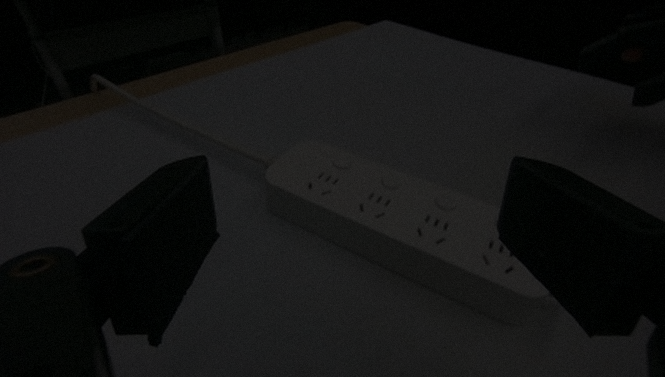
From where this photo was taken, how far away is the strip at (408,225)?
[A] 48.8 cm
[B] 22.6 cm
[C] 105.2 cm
[B]
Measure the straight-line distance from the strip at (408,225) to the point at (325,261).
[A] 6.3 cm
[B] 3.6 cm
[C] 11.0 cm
[A]
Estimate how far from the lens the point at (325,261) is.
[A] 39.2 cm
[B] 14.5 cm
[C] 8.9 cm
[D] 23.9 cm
[D]
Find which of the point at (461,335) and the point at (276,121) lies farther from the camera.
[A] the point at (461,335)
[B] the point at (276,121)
[B]
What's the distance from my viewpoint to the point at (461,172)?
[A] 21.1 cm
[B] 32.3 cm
[B]
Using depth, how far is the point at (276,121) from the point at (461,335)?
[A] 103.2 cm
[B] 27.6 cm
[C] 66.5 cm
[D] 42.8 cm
[B]
